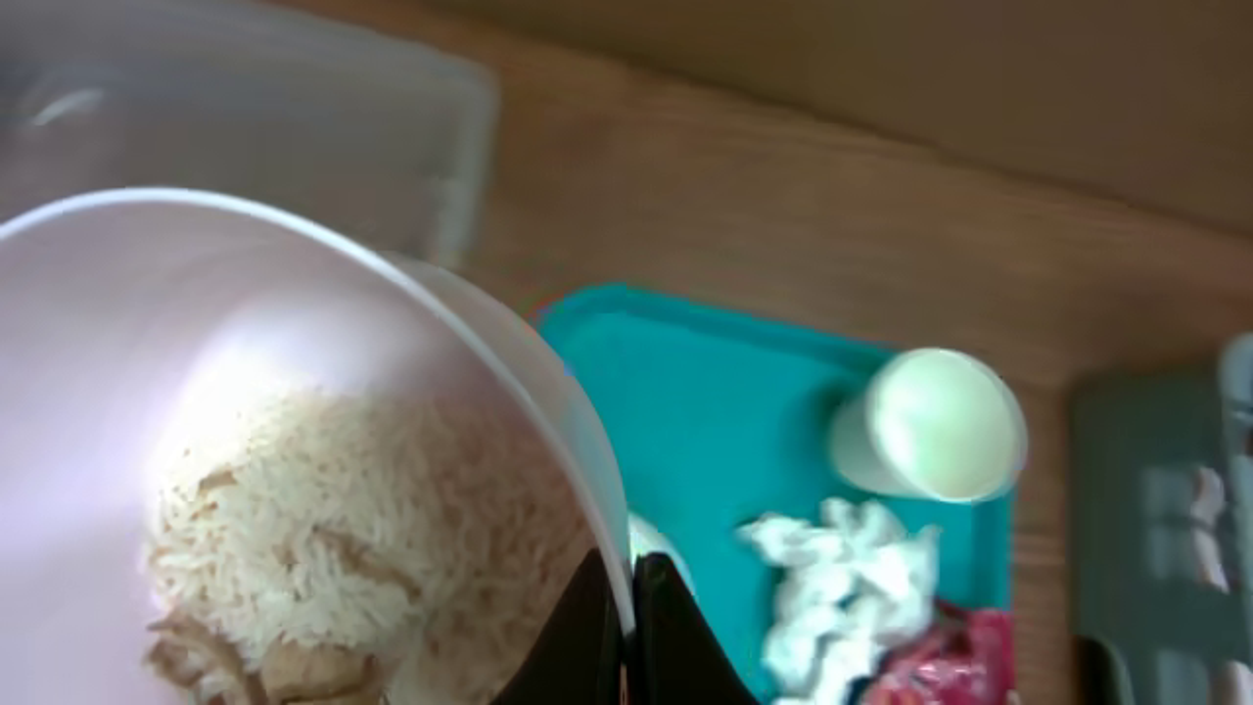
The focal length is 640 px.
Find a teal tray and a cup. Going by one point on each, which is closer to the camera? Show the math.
Teal tray: pixel (719, 384), depth ≈ 39.7 cm
Cup: pixel (928, 437), depth ≈ 31.7 cm
Depths: 31.7 < 39.7
Closer to the camera: cup
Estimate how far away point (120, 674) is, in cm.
11.2
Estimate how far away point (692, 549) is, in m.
0.37
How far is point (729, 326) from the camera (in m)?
0.40
